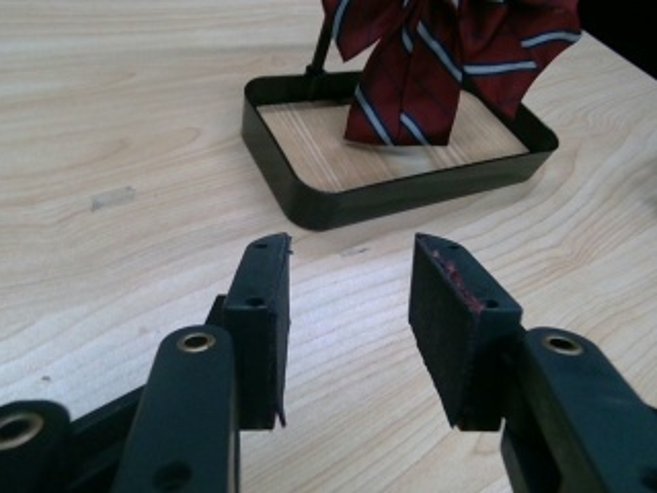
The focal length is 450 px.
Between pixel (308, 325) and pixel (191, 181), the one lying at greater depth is pixel (191, 181).
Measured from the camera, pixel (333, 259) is 23.2 cm away.
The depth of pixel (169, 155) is 24.6 cm.
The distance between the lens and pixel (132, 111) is 25.9 cm.
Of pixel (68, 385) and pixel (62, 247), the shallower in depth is pixel (68, 385).
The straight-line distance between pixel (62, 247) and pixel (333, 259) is 12.8 cm.
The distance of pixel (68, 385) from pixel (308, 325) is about 10.0 cm.
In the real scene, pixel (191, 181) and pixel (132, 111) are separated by 6.5 cm, point to point.
